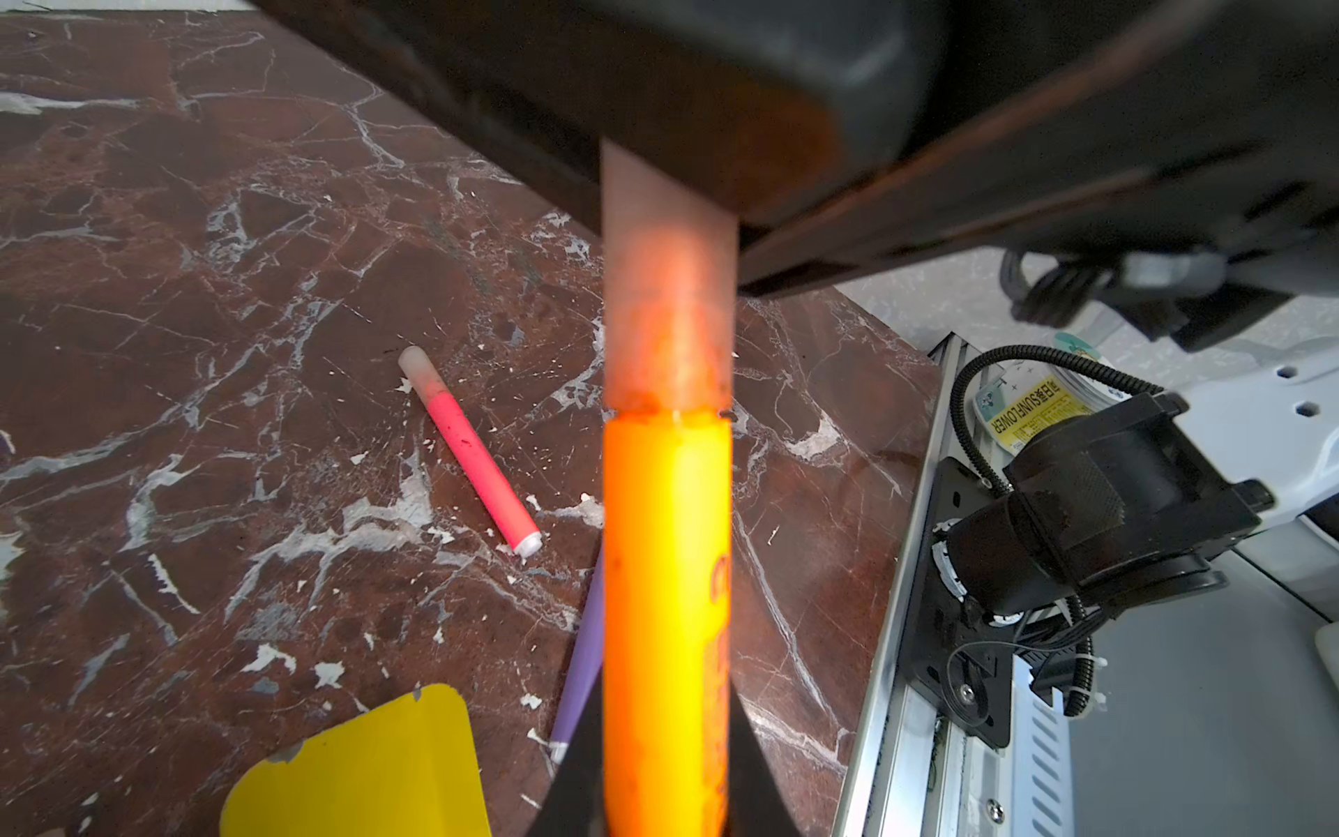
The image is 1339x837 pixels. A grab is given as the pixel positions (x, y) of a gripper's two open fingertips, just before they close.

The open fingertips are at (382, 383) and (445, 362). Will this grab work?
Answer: No

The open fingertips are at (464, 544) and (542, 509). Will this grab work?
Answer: No

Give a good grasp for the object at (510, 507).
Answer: [[432, 466], [494, 438]]

